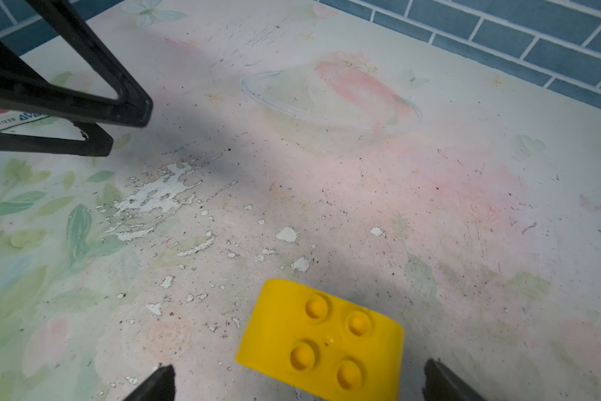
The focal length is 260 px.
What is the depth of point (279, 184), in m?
0.315
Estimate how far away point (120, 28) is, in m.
0.448
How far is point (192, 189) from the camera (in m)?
0.303
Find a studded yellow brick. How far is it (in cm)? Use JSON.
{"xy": [317, 341], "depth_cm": 9.1}
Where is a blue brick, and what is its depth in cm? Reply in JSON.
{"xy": [517, 70], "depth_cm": 46.8}
